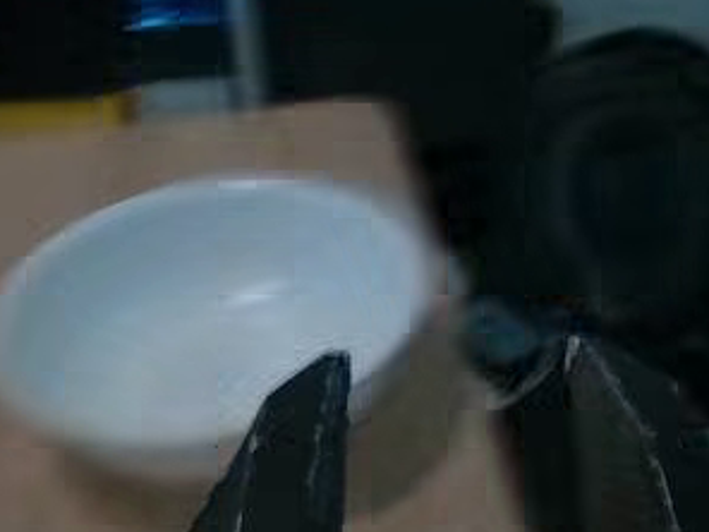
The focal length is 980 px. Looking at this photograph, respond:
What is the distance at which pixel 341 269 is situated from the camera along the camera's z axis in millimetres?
412

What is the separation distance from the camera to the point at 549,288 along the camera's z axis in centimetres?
92.7

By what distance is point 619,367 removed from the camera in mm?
94

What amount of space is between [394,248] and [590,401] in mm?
300

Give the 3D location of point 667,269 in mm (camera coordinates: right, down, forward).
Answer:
(307, 4, 947)

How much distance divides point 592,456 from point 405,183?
0.429 m

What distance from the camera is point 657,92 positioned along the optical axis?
0.937 meters

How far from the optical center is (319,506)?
82 millimetres

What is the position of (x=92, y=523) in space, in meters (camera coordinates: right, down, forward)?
(-0.092, 0.091, 0.347)

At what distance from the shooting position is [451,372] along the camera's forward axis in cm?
39.8

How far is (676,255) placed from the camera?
950mm

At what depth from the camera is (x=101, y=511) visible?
1.155ft

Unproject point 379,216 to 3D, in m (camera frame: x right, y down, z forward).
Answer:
(0.011, -0.020, 0.404)

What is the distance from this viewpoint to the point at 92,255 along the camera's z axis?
41.7 centimetres
